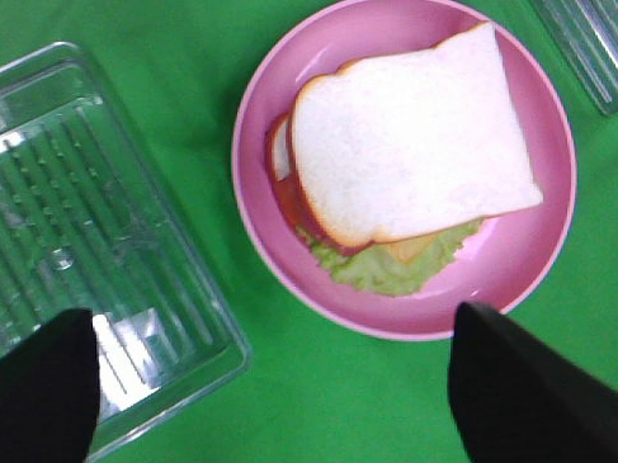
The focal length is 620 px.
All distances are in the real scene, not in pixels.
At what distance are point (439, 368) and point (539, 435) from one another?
322 millimetres

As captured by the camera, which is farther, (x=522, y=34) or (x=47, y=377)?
(x=522, y=34)

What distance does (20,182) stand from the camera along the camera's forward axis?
0.353 m

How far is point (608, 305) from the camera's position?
0.430 metres

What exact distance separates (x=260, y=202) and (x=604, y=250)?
234 mm

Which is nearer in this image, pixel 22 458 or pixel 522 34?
pixel 22 458

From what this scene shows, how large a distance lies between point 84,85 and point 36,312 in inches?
5.21

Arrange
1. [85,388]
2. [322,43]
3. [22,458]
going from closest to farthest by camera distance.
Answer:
[22,458] < [85,388] < [322,43]

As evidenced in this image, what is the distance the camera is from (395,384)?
398 mm

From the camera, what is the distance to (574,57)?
1.402 feet

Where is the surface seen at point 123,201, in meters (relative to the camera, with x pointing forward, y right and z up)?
(0.364, -0.109, 0.018)

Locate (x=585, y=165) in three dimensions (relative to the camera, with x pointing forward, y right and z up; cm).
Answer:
(42.9, 18.4, 4.5)

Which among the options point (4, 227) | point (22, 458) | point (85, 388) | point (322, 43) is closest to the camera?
point (22, 458)

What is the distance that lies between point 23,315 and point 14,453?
29.5cm

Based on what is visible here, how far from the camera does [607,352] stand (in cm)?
42.9

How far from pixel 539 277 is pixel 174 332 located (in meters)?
0.218

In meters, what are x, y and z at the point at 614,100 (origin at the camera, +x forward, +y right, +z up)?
(0.431, 0.204, 0.088)

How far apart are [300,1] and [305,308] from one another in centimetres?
19.3

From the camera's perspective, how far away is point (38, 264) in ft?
1.163

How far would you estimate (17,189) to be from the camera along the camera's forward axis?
1.156 feet

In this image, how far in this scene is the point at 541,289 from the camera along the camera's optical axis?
42.0cm

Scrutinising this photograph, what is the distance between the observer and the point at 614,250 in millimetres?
432

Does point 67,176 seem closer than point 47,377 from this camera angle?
No
